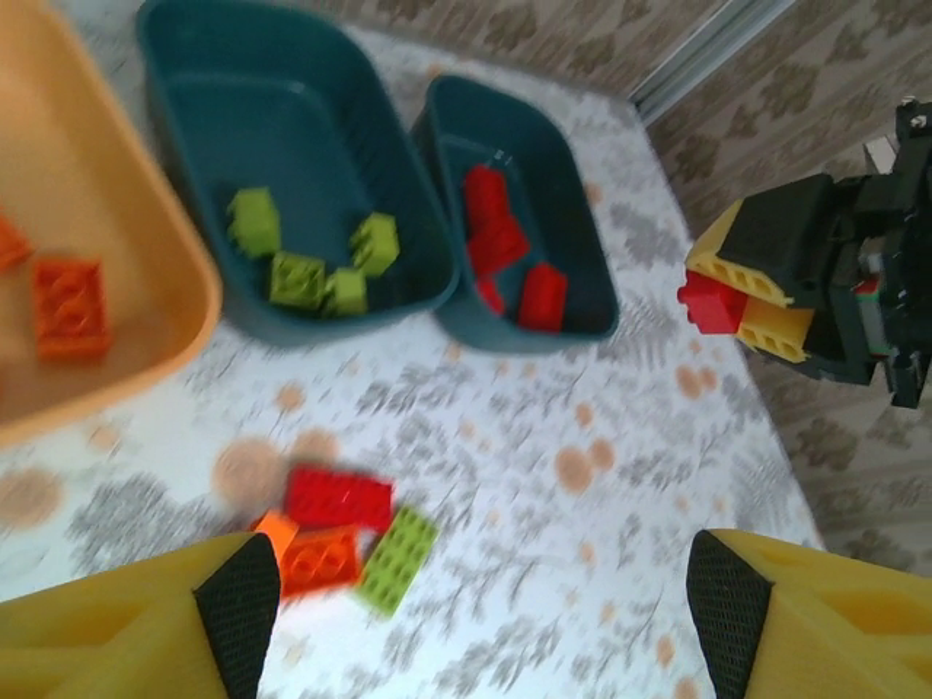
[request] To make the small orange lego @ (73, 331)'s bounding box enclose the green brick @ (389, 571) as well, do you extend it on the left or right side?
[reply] Right
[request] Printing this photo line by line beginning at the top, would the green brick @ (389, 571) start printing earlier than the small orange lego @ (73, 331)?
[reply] No
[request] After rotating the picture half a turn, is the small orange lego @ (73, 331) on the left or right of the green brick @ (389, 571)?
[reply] Right
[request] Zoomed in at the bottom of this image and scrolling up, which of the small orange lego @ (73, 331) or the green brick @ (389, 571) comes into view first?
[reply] The green brick
